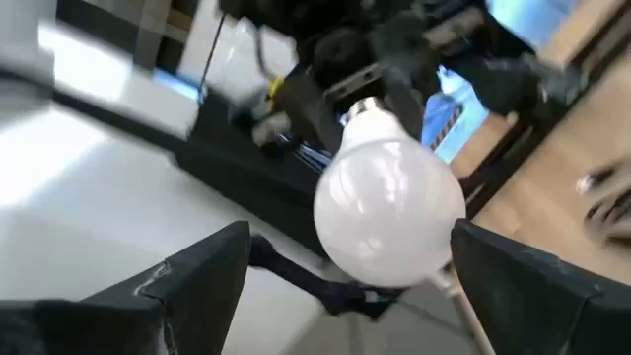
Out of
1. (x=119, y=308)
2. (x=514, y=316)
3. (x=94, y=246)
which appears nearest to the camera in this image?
(x=119, y=308)

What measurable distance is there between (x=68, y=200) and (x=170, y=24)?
173.7 cm

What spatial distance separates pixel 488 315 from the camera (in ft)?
0.277

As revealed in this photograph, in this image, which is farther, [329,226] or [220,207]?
[220,207]

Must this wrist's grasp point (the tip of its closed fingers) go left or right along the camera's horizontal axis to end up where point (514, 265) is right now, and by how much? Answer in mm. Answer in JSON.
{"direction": "right", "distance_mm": 34}

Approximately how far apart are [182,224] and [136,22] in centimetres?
188.2

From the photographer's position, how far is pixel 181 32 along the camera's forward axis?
2890 mm

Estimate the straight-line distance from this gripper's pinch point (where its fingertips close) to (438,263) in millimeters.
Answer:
33

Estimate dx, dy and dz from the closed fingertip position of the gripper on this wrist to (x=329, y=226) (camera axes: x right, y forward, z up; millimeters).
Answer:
(-7, 8, 1)

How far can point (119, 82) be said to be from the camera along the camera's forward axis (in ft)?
9.727

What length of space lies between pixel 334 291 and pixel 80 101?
66.7 centimetres

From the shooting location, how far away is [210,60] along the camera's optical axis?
9.424 ft

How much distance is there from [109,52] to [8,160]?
1.230m

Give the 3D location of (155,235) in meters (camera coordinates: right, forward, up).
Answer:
(-1.425, 2.719, -0.489)

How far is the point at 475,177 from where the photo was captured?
0.646 m

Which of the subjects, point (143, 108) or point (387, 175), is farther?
point (143, 108)

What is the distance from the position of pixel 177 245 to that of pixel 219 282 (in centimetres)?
301.2

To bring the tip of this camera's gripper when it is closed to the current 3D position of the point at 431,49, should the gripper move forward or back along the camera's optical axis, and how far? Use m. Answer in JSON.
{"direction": "forward", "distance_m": 0.085}

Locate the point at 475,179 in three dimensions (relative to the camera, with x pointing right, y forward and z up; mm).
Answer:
(314, 647, -4)

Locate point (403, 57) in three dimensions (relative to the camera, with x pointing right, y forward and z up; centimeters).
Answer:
(4.7, 18.3, 6.9)

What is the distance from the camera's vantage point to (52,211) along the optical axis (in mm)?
2430

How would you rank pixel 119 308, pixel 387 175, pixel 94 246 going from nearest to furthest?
pixel 119 308
pixel 387 175
pixel 94 246

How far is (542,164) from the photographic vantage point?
0.587 meters

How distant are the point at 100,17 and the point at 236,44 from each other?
1319 mm

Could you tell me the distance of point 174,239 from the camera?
9.150ft

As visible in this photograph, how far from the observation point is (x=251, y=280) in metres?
2.996

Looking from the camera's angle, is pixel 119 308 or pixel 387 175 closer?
pixel 119 308
